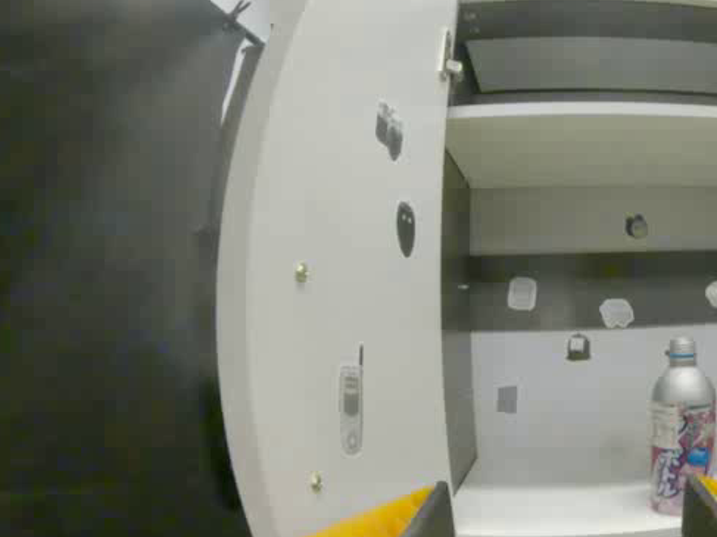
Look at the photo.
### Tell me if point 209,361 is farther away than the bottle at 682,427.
yes

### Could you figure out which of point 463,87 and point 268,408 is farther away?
point 463,87

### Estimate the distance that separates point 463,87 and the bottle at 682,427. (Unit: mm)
approx. 459 mm

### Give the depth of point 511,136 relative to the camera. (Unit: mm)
approx. 446 mm

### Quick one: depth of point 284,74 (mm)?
approx. 169 mm

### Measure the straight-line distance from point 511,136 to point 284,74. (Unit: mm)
approx. 341 mm

